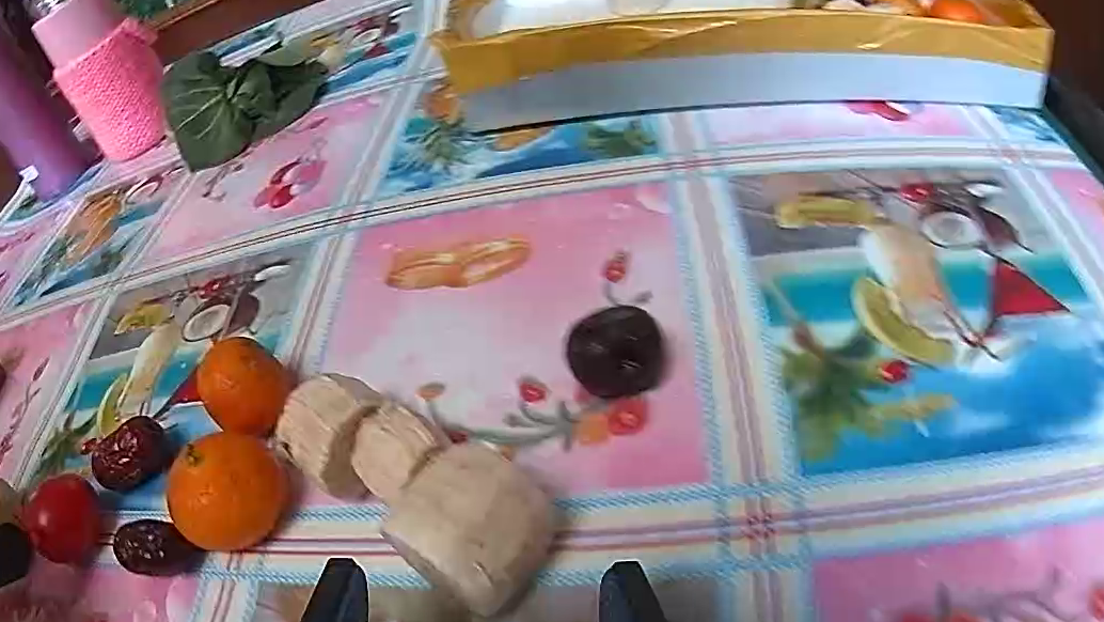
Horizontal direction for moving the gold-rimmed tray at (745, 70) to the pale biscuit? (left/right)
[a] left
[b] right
[a]
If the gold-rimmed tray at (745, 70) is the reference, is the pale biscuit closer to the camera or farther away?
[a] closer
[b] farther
[a]
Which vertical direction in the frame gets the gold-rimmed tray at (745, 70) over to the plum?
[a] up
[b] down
[b]
